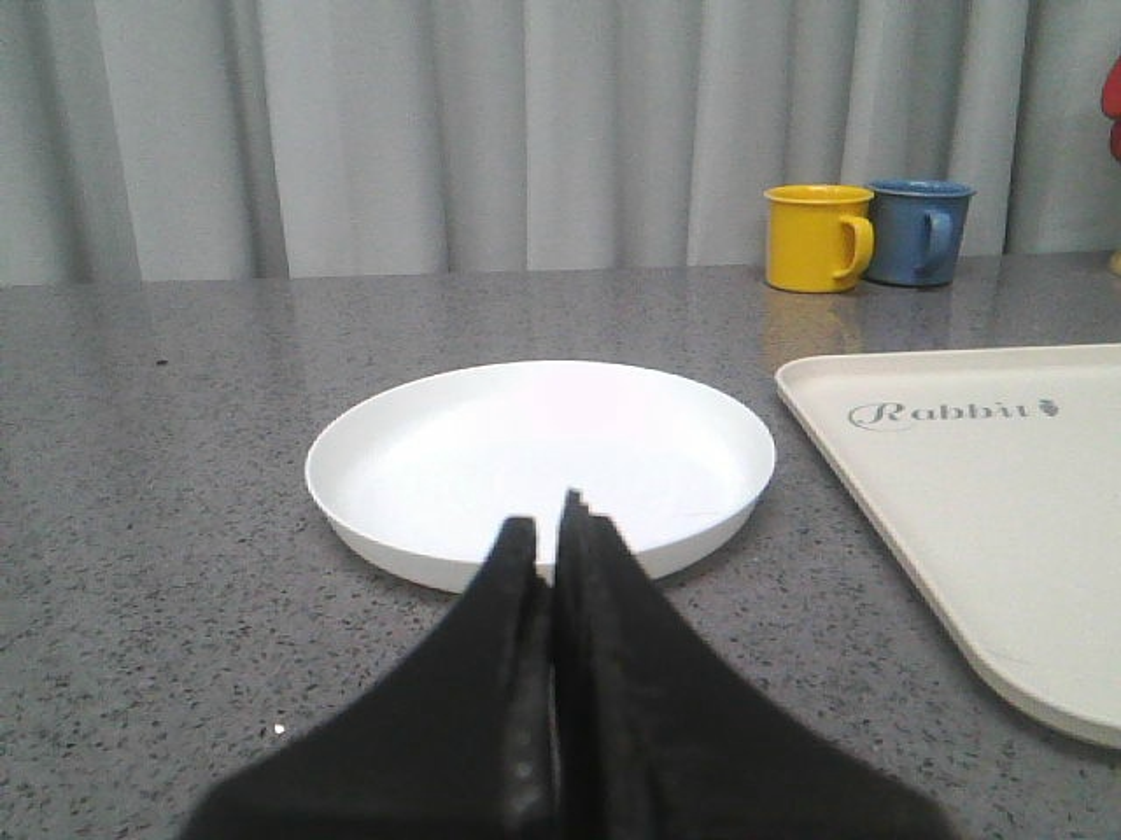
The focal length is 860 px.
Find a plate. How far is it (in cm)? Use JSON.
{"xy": [417, 473], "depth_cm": 36.8}
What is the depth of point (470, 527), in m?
0.323
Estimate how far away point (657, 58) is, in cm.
67.4
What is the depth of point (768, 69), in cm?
67.1
